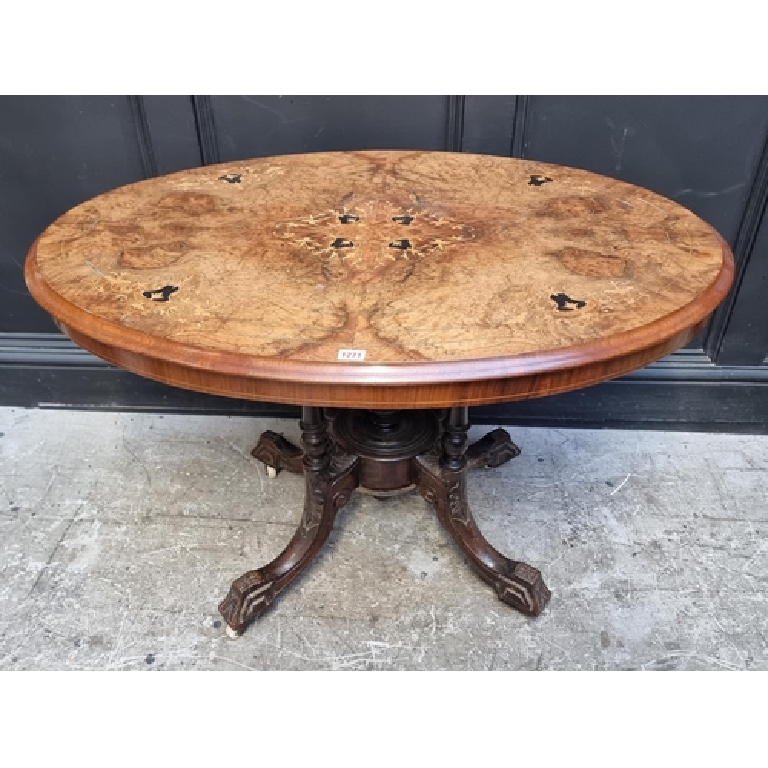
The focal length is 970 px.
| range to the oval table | 1.5 m. |
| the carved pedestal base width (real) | 0.6 m. |
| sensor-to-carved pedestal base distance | 2.0 m. |
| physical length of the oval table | 1.1 m. |
